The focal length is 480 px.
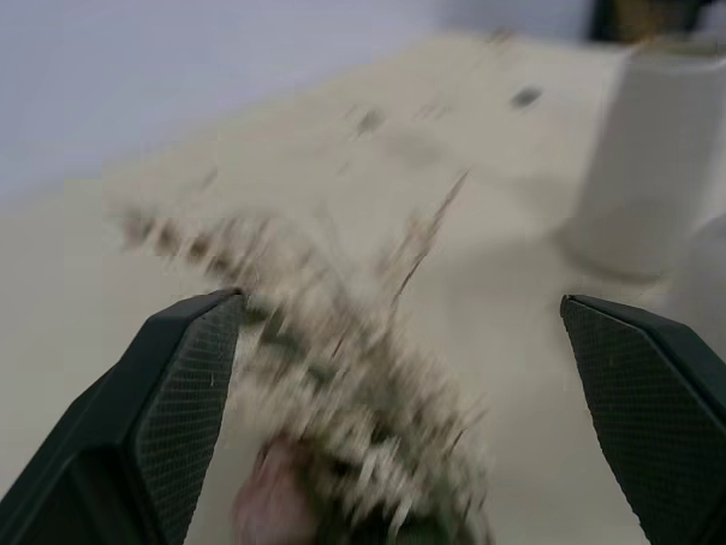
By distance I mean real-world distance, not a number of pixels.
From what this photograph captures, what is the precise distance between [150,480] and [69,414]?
0.54 inches

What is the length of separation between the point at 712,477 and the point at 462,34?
3.005 ft

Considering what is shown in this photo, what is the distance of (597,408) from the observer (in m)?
0.087

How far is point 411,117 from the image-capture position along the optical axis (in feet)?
1.855

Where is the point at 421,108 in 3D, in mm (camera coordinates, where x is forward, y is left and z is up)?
(583, -72, 201)

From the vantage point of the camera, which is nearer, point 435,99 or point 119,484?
point 119,484

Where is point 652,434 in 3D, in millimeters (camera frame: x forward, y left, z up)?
(70, -44, -25)

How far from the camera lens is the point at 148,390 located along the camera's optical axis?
0.206 feet

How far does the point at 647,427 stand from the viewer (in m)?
0.071

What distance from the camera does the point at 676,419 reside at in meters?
0.066

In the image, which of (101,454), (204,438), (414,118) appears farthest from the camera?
(414,118)

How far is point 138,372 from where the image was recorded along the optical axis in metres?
0.066

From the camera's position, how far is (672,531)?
0.066 meters

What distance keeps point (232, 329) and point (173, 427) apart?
0.031 m

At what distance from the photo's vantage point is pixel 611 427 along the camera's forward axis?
81 millimetres

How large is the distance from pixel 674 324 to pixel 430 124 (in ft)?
1.643

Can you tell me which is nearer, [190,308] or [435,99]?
[190,308]

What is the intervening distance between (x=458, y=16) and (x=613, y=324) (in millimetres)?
880

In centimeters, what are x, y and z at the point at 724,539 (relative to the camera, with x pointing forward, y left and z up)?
(5.9, -4.7, -3.4)

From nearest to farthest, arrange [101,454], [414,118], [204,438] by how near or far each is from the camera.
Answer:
[101,454] → [204,438] → [414,118]

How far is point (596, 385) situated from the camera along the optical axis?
8.8 centimetres

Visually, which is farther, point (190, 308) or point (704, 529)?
point (190, 308)
